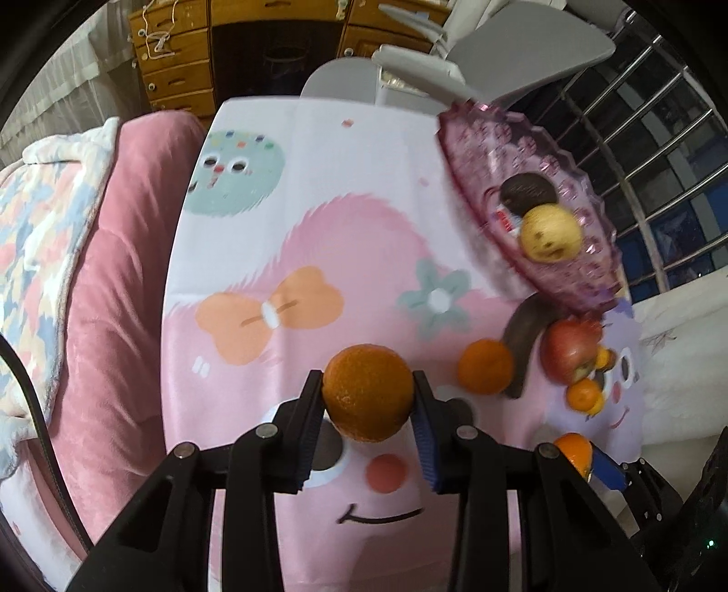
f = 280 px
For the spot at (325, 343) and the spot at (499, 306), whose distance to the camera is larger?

It would be the spot at (499, 306).

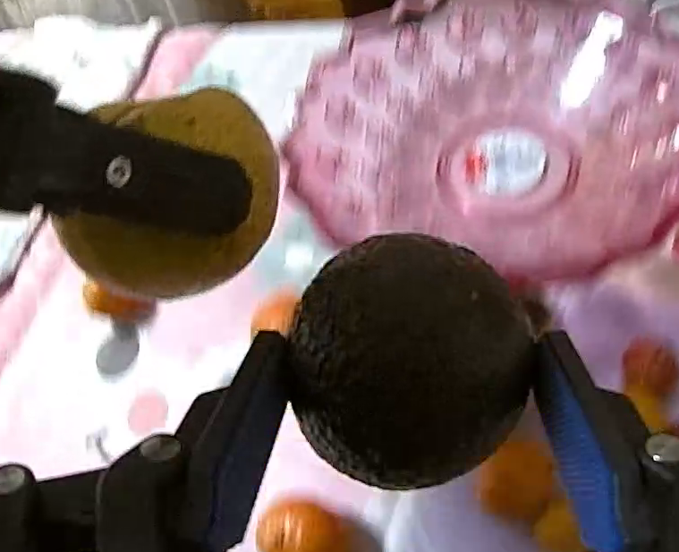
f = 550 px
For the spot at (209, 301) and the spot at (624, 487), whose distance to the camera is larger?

It would be the spot at (209, 301).

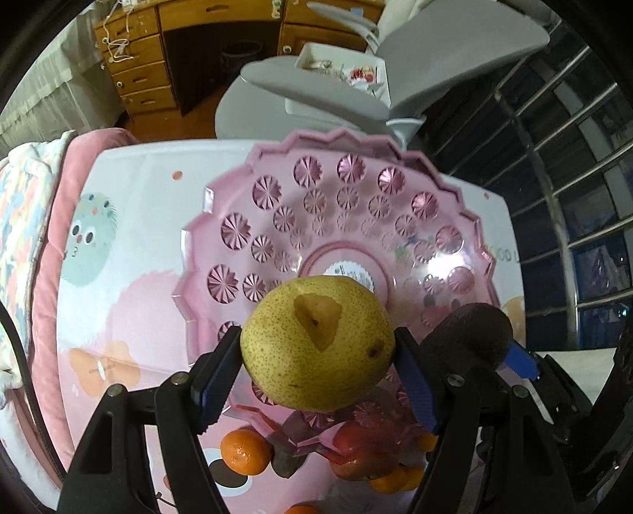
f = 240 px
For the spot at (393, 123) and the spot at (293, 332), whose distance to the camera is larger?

It would be the spot at (393, 123).

